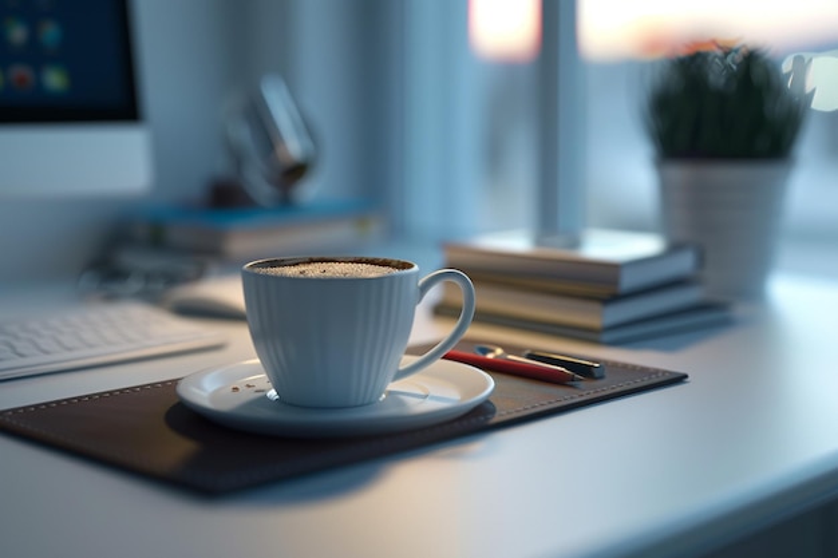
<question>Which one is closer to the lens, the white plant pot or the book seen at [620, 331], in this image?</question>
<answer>The book.</answer>
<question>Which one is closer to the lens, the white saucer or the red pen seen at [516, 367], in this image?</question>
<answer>The white saucer.</answer>
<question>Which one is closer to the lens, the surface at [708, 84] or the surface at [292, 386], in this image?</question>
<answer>The surface at [292, 386].</answer>
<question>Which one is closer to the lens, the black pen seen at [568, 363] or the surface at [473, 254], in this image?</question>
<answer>The black pen seen at [568, 363].</answer>
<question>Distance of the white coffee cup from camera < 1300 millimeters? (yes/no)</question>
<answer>Yes.</answer>
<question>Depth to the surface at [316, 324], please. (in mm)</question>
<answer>777 millimeters.</answer>
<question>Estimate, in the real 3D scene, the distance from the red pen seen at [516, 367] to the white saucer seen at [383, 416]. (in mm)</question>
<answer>140 millimeters.</answer>
